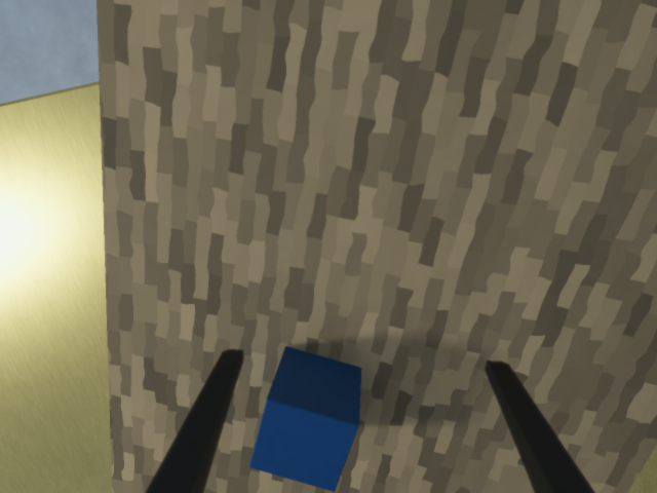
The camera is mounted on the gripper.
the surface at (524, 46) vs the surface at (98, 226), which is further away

The surface at (98, 226)

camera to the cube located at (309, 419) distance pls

23.5 cm

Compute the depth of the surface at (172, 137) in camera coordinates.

24.4 cm

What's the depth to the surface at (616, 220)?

23.4 cm

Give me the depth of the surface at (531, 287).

25.2 cm

